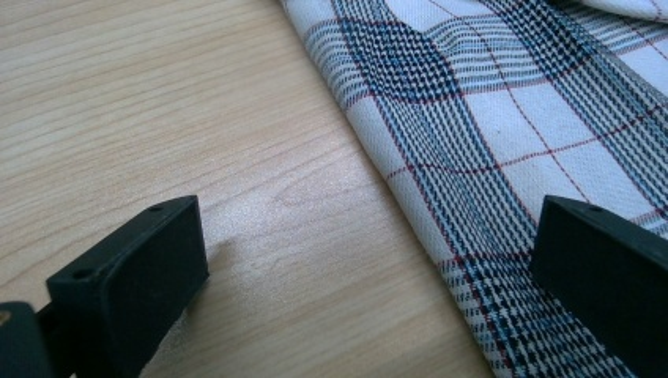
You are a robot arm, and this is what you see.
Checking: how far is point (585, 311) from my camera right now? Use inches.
2.8 in
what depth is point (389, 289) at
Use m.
0.095 m
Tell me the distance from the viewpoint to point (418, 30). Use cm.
13.3 cm
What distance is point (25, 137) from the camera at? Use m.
0.117 m
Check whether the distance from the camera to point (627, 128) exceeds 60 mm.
Yes
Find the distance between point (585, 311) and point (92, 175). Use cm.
14.0 cm
